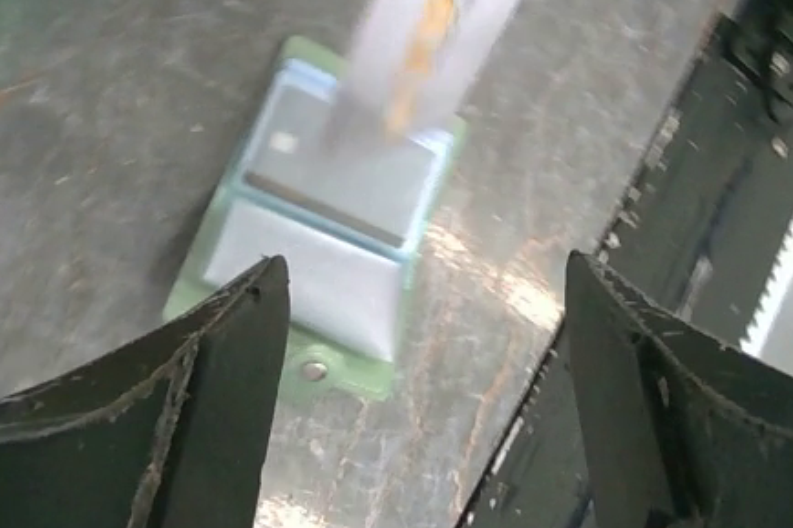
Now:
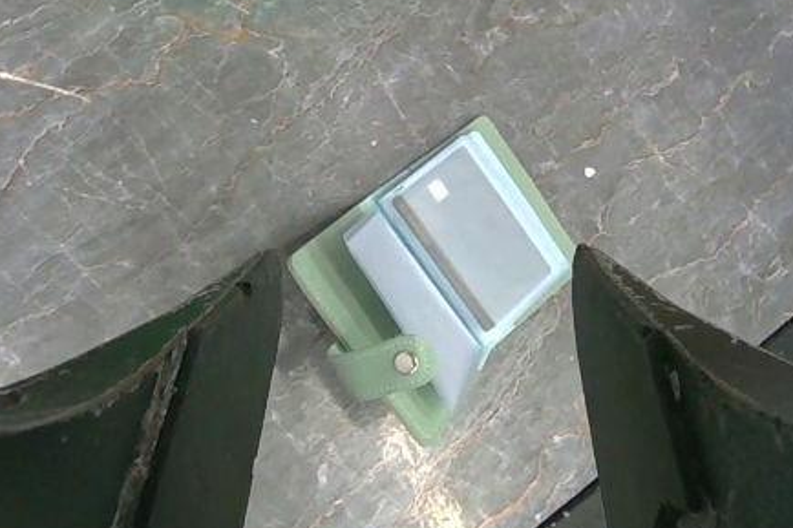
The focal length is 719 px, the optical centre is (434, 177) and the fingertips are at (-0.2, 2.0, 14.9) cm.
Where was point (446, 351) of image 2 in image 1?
[364, 296]
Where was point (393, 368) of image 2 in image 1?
[306, 378]
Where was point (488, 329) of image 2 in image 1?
[401, 245]
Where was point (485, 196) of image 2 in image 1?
[335, 121]
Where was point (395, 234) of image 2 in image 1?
[264, 209]
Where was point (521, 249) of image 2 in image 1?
[396, 151]
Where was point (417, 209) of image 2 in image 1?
[273, 173]
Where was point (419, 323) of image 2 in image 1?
[323, 291]
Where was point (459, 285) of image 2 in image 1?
[352, 221]
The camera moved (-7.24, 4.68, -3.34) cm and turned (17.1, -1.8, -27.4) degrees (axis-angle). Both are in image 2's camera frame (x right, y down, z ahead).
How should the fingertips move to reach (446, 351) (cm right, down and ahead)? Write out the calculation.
Match in image 1: (364, 296)
Lens distortion: small
Corrected for the turn = (364, 296) rotated by (-17.1, 1.8, 27.4) degrees = (276, 479)
Shift in x = 276 - 446 = -170 px
Pixels from centre = 276 - 434 = -158 px
Depth = (focal length × move right - pixels from centre × move ahead) / shift = (719 × (-7.24) - (-158) × (-3.34)) / (-170) = (-5205.56 - 527.72) / (-170) = -5733.28 / (-170) = 33.7 cm
Right of the camera = (x - centre x) × depth / focal length = (446 - 434) × 33.7 / 719 = 0.6 cm
Down from the camera = (y - centre y) × depth / focal length = (351 - 177) × 33.7 / 719 = 8.2 cm
From the fingertips = (right, down, depth) - fingertips = (0.6, 8.2, 33.7) - (-0.2, 2.0, 14.9) = (0.8, 6.2, 18.8) cm
Would closing now pinch that exact spot? no
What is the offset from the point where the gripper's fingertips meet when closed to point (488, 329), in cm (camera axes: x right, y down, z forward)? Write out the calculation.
Match in image 1: (401, 245)
Lens distortion: small
Corrected for the turn = (401, 245) rotated by (-17.1, 1.8, 27.4) degrees = (339, 446)
Shift in x = 339 - 488 = -149 px
Pixels from centre = 339 - 434 = -95 px
Depth = (focal length × move right - pixels from centre × move ahead) / shift = (719 × (-7.24) - (-95) × (-3.34)) / (-149) = (-5205.56 - 317.3) / (-149) = -5522.86 / (-149) = 37.1 cm
Right of the camera = (x - centre x) × depth / focal length = (488 - 434) × 37.1 / 719 = 2.8 cm
Down from the camera = (y - centre y) × depth / focal length = (329 - 177) × 37.1 / 719 = 7.8 cm
From the fingertips = (right, down, depth) - fingertips = (2.8, 7.8, 37.1) - (-0.2, 2.0, 14.9) = (3.0, 5.8, 22.2) cm
Would closing now pinch that exact spot? no
